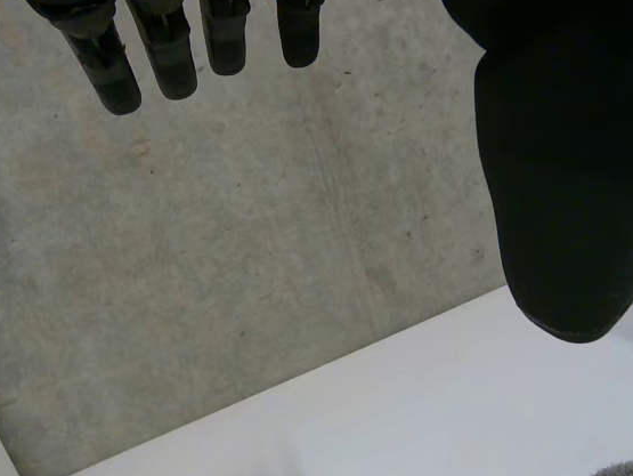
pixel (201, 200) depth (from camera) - 0.650 m
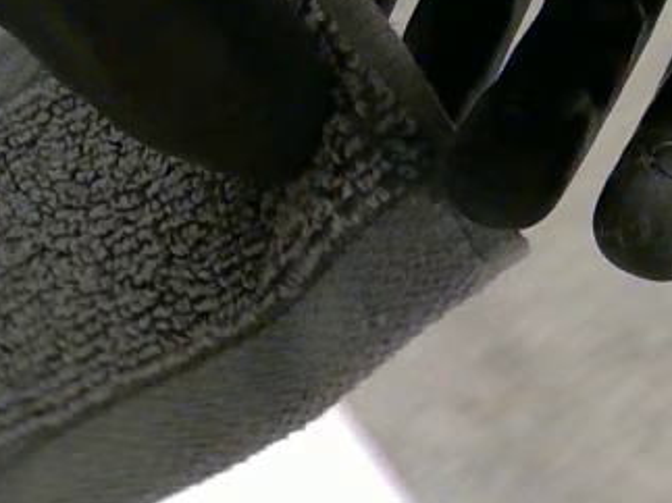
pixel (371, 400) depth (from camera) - 0.765 m
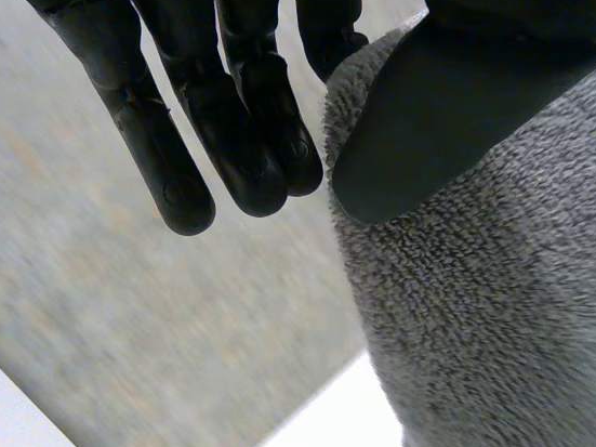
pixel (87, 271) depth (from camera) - 0.653 m
